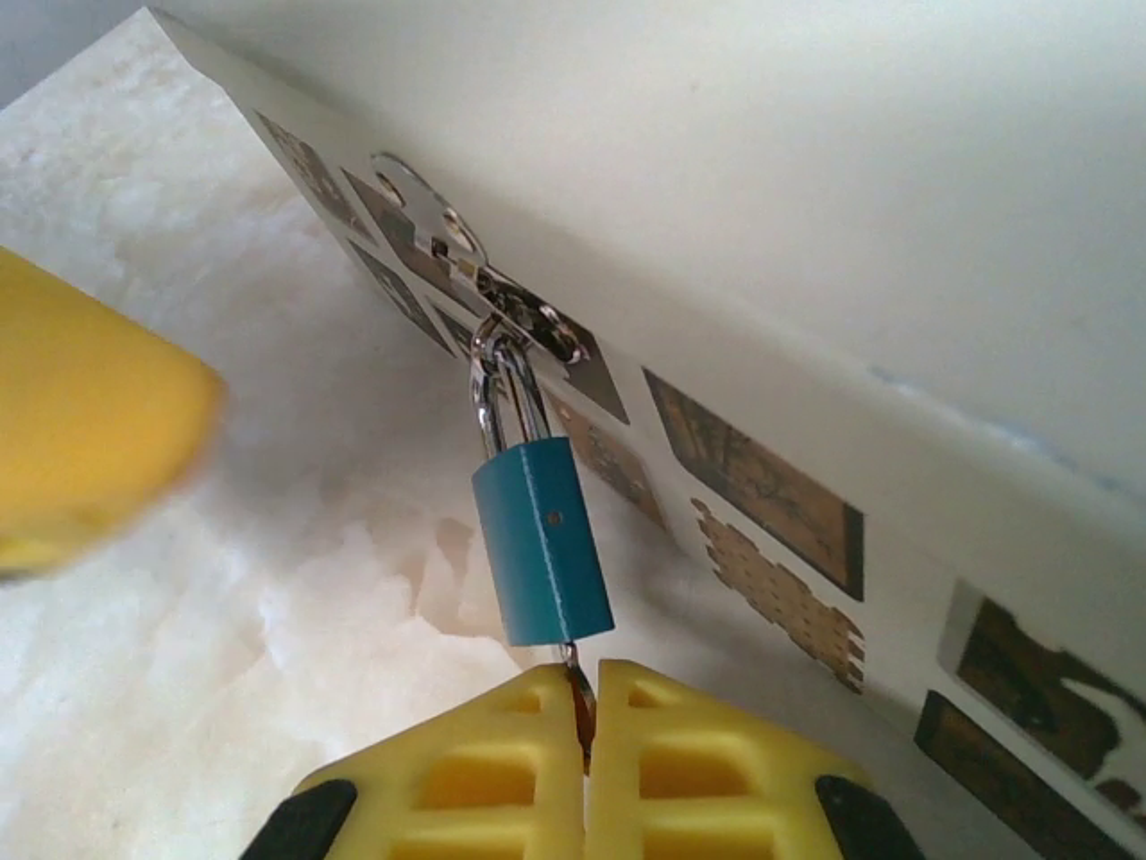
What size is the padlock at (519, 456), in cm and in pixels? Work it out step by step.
Physical size ≈ 4.3 cm
Opposite edges: (488, 320), (563, 641)
Apparent size = √((563 − 488)² + (641 − 320)²) = 330 px
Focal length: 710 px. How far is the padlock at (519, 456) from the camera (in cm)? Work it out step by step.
Distance from the camera = focal length × physical size ÷ apparent size = 710 × 4.3 ÷ 330 = 9.3 cm
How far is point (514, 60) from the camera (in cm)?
7.0
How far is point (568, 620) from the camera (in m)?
0.082
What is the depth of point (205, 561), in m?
0.162
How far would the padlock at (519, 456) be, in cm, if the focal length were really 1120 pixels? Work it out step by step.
Distance from the camera = focal length × physical size ÷ apparent size = 1120 × 4.3 ÷ 330 = 14.6 cm
